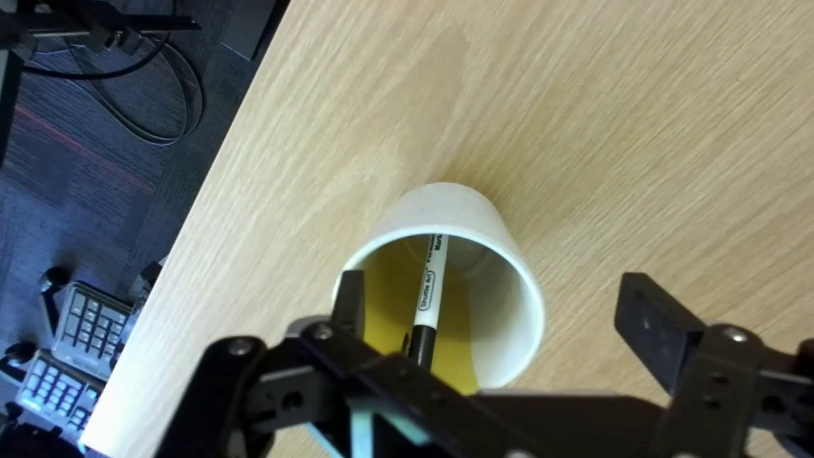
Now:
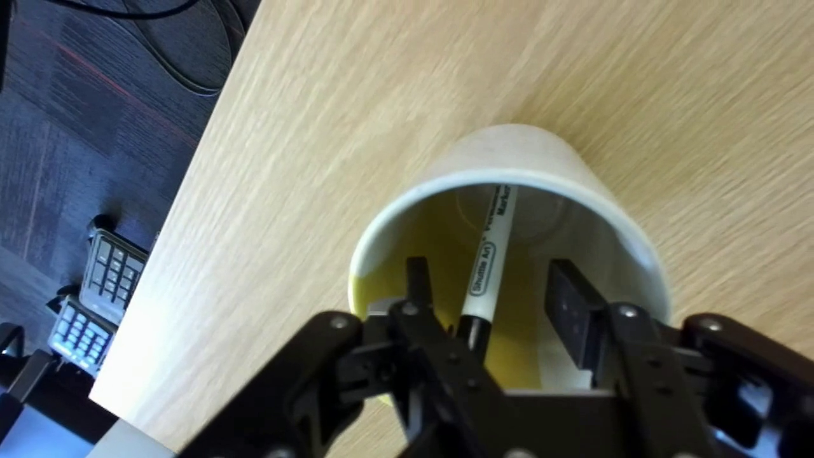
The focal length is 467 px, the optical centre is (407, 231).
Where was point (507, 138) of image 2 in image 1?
[435, 196]
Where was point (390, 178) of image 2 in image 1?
[352, 225]
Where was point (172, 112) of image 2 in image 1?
[127, 162]
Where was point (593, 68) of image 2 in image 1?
[494, 140]
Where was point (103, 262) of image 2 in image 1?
[77, 313]
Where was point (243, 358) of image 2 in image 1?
hidden
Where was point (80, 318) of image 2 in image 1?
[51, 371]
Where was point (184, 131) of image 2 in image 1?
[140, 180]
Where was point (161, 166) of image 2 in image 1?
[117, 215]
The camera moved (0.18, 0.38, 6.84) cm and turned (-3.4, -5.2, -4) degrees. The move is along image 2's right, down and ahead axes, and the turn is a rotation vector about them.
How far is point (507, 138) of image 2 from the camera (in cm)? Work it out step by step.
In image 1: (435, 196)
Lens distortion: small
Corrected for the turn = (435, 196) rotated by (3.4, 5.2, 4) degrees = (482, 171)
Parallax in y = 171 - 138 = 33 px
Pixels from centre = 171 - 231 = -60 px
Depth = (focal length × move down - pixels from centre × move ahead) / parallax = (467 × 0.38 - (-60) × 6.84) / 33 = (177.46 - (-410.4)) / 33 = 587.86 / 33 = 17.8 cm
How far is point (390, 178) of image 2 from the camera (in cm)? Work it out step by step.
In image 1: (352, 225)
Lens distortion: small
Corrected for the turn = (352, 225) rotated by (3.4, 5.2, 4) degrees = (396, 195)
Parallax in y = 195 - 178 = 17 px
Pixels from centre = 195 - 231 = -36 px
Depth = (focal length × move down - pixels from centre × move ahead) / parallax = (467 × 0.38 - (-36) × 6.84) / 17 = (177.46 - (-246.24)) / 17 = 423.7 / 17 = 24.9 cm
